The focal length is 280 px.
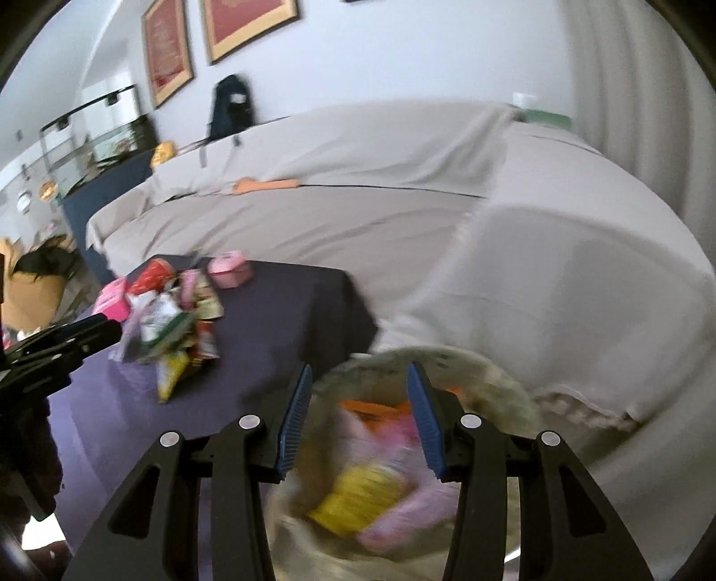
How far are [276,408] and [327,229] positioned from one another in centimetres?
54.2

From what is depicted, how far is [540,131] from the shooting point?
0.453m

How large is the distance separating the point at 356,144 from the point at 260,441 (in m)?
0.919

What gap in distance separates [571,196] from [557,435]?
20.4cm

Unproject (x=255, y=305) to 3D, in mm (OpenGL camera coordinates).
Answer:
(-138, -6, -352)

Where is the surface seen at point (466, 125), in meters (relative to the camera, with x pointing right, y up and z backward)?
(0.302, 0.490, -0.619)

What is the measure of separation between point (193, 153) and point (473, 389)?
169.7cm

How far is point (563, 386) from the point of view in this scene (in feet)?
0.766

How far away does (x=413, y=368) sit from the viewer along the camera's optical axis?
109mm

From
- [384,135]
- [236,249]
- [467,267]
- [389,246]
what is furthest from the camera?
[384,135]

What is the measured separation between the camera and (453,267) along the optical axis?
9.24 inches

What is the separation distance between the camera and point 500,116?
55.3 cm

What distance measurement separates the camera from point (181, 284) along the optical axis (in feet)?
1.248

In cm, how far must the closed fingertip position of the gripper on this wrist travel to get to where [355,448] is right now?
12.1

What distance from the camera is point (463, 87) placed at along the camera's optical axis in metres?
0.712

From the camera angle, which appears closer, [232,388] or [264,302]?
[232,388]

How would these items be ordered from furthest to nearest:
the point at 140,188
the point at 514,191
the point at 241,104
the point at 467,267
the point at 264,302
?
the point at 140,188 → the point at 241,104 → the point at 264,302 → the point at 467,267 → the point at 514,191

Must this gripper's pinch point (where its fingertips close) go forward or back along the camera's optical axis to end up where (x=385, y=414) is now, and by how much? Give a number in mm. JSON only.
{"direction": "forward", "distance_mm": 107}

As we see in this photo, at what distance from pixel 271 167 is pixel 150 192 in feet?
4.351

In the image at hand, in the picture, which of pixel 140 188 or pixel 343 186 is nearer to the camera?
pixel 343 186

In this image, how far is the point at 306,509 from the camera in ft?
0.507

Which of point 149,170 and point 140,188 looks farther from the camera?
point 149,170

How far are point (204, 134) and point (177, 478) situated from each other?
1990 mm

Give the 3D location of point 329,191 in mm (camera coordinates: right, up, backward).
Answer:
(-92, 338, -806)

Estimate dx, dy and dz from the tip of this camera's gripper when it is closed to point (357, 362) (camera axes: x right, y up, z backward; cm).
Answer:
(-0.2, -2.1, -12.3)

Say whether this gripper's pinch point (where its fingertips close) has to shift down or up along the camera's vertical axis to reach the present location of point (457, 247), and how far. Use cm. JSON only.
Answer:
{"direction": "up", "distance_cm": 8.3}

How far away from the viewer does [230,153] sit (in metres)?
1.082
